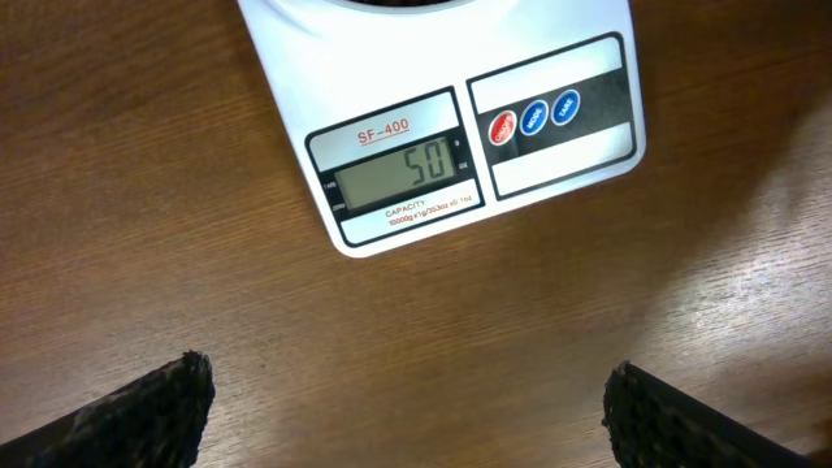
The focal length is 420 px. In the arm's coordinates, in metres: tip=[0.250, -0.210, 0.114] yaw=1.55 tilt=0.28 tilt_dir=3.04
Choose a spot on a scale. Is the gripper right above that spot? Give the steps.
Scale: at (460, 108)
Going straight down, the gripper lands at: (409, 256)
Offset right in the image ~ 0.022 m
Offset up in the image ~ 0.071 m
Image right, in the arm's axes = (cos(yaw), sin(yaw)) = (cos(1.55), sin(1.55)) = (0.021, 1.000)
Image up, in the arm's axes = (-sin(yaw), cos(yaw)) = (-1.000, 0.021)
Move = offset right * image right + offset up * image up = 0.022 * (0.021, 1.000) + 0.071 * (-1.000, 0.021) = (-0.071, 0.023) m
New position = tip + move = (0.250, -0.210) + (-0.071, 0.023) = (0.179, -0.187) m
Distance to move = sqrt((-0.071)**2 + 0.023**2) = 0.075 m
Lined up (within 0.02 m)? 0.075 >= 0.02, so no
